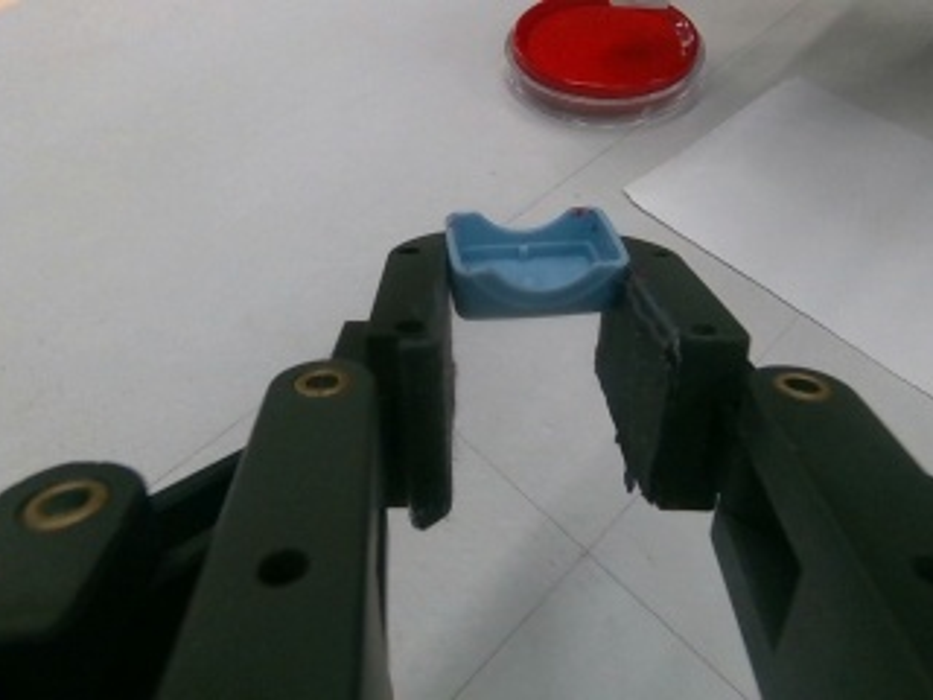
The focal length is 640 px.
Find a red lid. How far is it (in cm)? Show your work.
Position in the image: (599, 51)
Edges: (514, 49), (698, 49)
Apparent span = 698 - 514 = 184 px
Physical span ~ 7.3 cm
Depth = focal length * physical span / apparent span = 640 * 7.3 / 184 = 25.4 cm
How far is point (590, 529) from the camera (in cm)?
15.6
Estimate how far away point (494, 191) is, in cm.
22.7
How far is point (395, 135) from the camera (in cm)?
24.8
